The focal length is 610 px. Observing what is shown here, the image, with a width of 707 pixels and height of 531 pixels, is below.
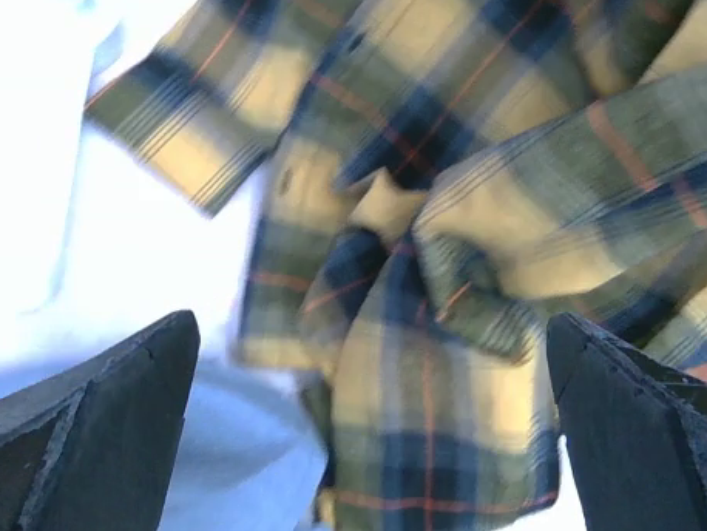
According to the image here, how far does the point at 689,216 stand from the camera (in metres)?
0.227

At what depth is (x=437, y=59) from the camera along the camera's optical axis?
1.215 feet

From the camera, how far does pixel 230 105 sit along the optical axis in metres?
0.386

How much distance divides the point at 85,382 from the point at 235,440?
0.626 feet

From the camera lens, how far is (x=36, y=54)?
36.5 cm

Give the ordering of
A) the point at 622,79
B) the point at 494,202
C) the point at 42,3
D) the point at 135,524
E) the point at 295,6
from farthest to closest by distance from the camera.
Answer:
the point at 295,6 → the point at 42,3 → the point at 622,79 → the point at 494,202 → the point at 135,524

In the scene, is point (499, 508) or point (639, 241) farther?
point (499, 508)

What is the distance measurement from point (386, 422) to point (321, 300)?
75 mm

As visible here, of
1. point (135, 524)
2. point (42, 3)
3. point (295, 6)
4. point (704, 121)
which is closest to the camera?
point (135, 524)

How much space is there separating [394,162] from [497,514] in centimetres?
20.8

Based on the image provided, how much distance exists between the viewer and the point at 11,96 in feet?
1.226

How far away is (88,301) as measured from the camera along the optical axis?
34.5 cm

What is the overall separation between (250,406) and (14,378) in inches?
4.70

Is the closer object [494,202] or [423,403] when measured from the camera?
[494,202]

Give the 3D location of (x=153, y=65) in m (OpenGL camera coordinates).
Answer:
(-0.125, 0.125, -0.375)

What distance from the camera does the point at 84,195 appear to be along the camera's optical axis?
1.195ft

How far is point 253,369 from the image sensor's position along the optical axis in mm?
351

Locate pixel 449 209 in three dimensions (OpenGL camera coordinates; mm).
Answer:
(41, 24, -255)

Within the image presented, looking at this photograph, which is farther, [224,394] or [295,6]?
[295,6]

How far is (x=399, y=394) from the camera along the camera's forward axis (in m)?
0.304

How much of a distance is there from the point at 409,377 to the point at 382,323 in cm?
3.0

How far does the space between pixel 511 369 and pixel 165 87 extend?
0.265 metres

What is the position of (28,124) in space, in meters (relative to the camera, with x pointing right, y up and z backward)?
(-0.193, 0.084, -0.359)
